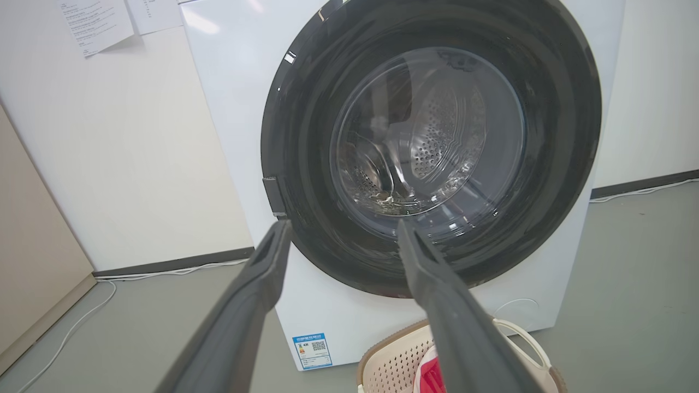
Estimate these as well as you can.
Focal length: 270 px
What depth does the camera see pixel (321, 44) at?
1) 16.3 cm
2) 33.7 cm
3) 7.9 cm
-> 2)
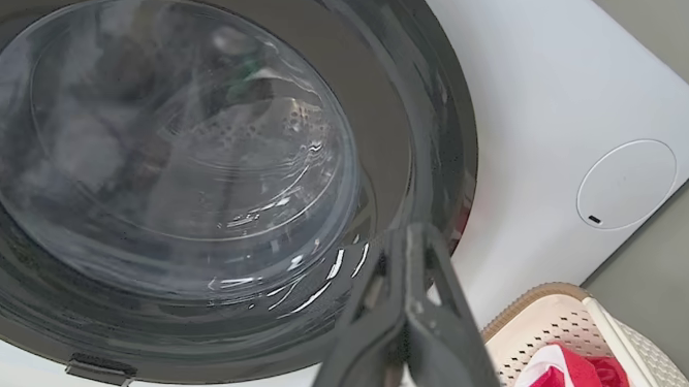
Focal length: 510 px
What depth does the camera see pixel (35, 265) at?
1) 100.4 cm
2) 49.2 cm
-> 2)
